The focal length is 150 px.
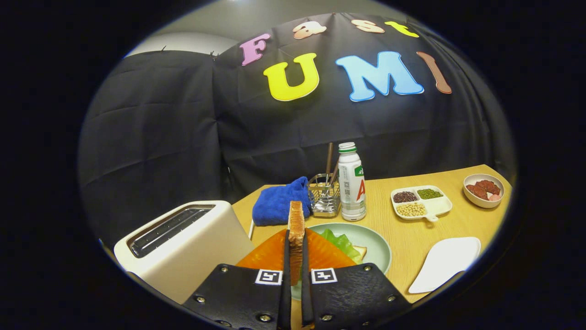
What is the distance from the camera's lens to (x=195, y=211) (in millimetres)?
163

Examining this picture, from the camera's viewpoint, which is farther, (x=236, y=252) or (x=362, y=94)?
(x=362, y=94)

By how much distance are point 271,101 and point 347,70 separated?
397mm

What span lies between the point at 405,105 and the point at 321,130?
383mm

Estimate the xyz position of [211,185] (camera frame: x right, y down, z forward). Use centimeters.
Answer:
(-52.1, 10.1, 80.5)

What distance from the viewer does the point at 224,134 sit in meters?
0.83

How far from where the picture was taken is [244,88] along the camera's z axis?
697 mm

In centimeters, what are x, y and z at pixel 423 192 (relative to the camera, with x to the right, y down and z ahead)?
(33.3, 6.6, 28.6)

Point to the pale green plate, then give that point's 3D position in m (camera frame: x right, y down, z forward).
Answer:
(376, 245), at (0.130, 0.141, 0.192)

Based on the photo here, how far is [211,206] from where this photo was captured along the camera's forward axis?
16.5 centimetres

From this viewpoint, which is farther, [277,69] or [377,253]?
[277,69]

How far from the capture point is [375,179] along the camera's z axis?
545 mm

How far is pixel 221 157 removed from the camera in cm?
88.3

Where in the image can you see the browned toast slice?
(296,229)

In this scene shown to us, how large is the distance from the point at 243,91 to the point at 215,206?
2.672ft

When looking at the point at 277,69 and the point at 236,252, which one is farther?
the point at 277,69

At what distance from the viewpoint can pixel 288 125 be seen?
0.65 m

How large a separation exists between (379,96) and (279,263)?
0.64 metres

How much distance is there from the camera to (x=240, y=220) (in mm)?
397
